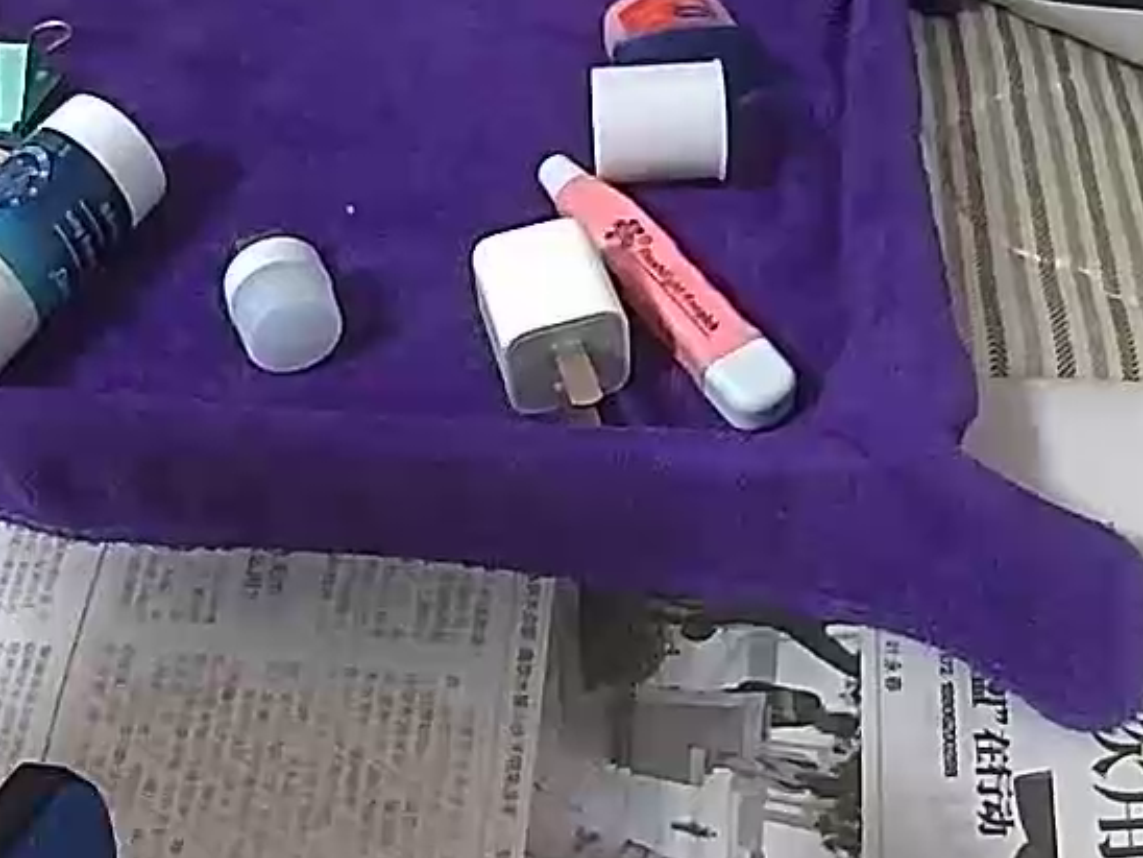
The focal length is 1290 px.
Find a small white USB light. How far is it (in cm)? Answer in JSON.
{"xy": [286, 301], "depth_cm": 26.2}
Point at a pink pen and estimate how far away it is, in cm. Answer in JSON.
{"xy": [664, 289], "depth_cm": 27.3}
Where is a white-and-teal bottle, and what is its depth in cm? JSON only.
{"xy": [17, 236], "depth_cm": 26.0}
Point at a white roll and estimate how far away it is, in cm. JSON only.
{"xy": [658, 117], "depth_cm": 28.9}
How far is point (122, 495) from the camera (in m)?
0.240
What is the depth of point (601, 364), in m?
0.260
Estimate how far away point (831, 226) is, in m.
0.298
